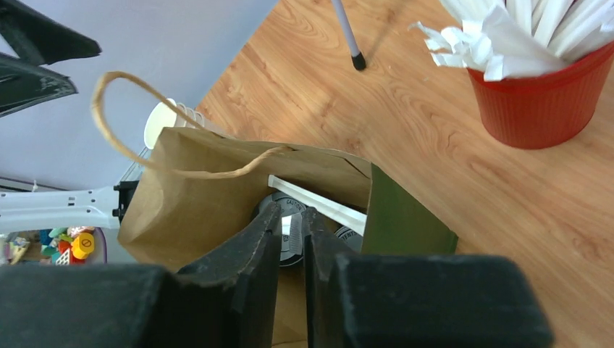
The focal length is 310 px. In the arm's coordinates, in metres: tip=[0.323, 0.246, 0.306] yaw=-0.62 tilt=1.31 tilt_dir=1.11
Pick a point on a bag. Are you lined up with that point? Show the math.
Bag: at (197, 199)
Spot straight below the gripper: (425, 263)
Gap right in the picture ≈ -0.170 m
Gap up in the picture ≈ 0.056 m
Picture right, in the arm's axes = (cos(yaw), sin(yaw)) = (cos(-0.62), sin(-0.62)) = (0.814, -0.581)
Picture up, in the arm's axes = (-sin(yaw), cos(yaw)) = (0.581, 0.814)
Move = gap right × picture right + gap up × picture up = -0.170 × (0.814, -0.581) + 0.056 × (0.581, 0.814) = (-0.106, 0.144) m
Goal = tip + move = (0.323, 0.246) + (-0.106, 0.144) = (0.217, 0.390) m
Length of the move = √((-0.106)² + 0.144²) = 0.179 m
Lined up (within 0.02 m)? 0.179 ≥ 0.02, so no
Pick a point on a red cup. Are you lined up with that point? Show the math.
Red cup: at (536, 109)
Spot straight below the gripper: (425, 263)
Gap right in the picture ≈ 0.133 m
Gap up in the picture ≈ 0.111 m
Picture right, in the arm's axes = (cos(yaw), sin(yaw)) = (cos(-0.62), sin(-0.62)) = (0.814, -0.581)
Picture up, in the arm's axes = (-sin(yaw), cos(yaw)) = (0.581, 0.814)
Move = gap right × picture right + gap up × picture up = 0.133 × (0.814, -0.581) + 0.111 × (0.581, 0.814) = (0.173, 0.013) m
Goal = tip + move = (0.323, 0.246) + (0.173, 0.013) = (0.496, 0.259) m
Length of the move = √(0.173² + 0.013²) = 0.173 m
Lined up (within 0.02 m)? 0.173 ≥ 0.02, so no
